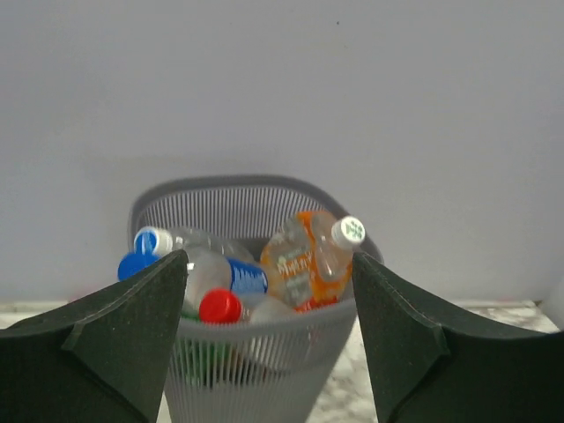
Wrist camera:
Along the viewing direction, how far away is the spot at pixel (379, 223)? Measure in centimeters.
61.5 cm from the camera.
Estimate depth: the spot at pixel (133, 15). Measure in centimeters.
Its depth is about 39.9 cm.
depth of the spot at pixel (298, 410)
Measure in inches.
Estimated at 16.9 in.
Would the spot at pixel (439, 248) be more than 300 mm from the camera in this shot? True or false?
True
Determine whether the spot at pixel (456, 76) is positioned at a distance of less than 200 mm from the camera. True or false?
False
